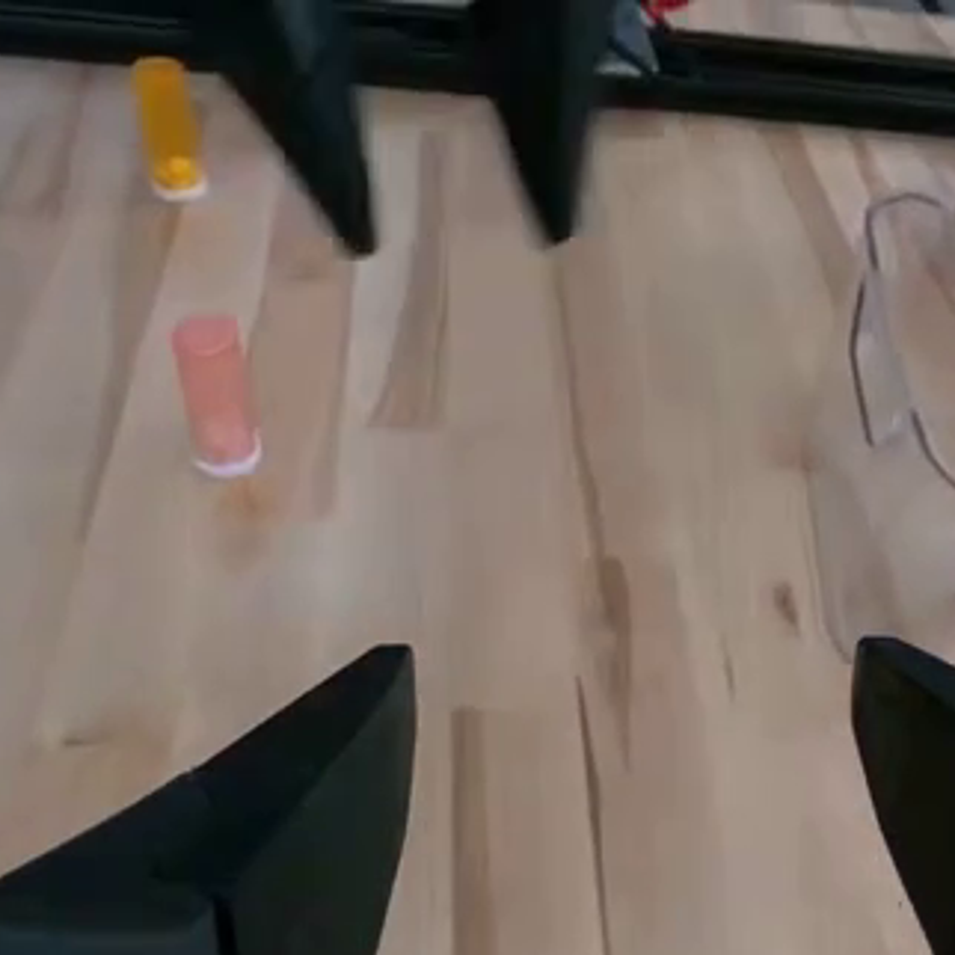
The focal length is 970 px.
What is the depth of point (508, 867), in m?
0.294
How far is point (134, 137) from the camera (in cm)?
51.3
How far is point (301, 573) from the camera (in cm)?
35.2
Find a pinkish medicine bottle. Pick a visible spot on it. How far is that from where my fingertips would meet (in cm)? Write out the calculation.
Where the fingertips would meet: at (655, 691), depth ≈ 10.9 cm
Pinkish medicine bottle: at (215, 392), depth ≈ 34.7 cm
Forward = object depth - fingertip depth = 34.7 - 10.9 = 23.8 cm
Right of the fingertips ≈ -13.5 cm
Down from the fingertips ≈ -6.6 cm
Distance = √(forward² + right² + down²) = √(23.8² + (-13.5)² + (-6.6)²) = 28.1 cm
